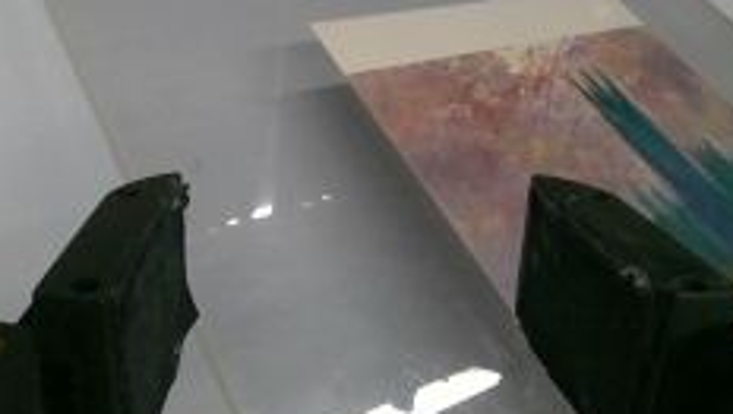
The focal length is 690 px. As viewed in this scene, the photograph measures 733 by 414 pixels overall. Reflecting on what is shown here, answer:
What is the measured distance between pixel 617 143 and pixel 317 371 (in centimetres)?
10.9

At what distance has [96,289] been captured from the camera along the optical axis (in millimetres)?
72

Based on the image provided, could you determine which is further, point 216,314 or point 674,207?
point 674,207

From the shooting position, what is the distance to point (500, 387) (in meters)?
0.196

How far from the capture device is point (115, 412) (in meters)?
0.073

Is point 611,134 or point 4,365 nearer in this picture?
point 4,365

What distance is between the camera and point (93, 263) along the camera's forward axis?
3.01 inches

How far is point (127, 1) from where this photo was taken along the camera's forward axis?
8.16 inches

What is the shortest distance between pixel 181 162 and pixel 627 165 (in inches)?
4.96

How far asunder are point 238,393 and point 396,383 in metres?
0.044

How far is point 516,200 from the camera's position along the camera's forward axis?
0.583 ft

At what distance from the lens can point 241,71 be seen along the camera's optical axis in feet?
0.697

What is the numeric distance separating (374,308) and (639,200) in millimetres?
78

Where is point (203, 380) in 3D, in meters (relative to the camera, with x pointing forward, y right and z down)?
(0.163, -0.040, 0.042)

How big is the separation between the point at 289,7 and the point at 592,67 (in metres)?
0.101

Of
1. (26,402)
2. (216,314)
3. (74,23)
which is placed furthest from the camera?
(74,23)

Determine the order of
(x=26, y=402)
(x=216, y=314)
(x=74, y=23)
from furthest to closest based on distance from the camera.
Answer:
(x=74, y=23), (x=216, y=314), (x=26, y=402)

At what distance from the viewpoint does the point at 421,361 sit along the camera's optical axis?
0.623 feet

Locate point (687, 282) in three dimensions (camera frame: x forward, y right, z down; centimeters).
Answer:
(7.9, 3.6, 0.9)

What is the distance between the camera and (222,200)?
18.8 centimetres

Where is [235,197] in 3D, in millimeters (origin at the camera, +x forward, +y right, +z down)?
(190, -37, -3)

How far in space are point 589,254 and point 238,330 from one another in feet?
0.347

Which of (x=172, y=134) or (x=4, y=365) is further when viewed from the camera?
(x=172, y=134)
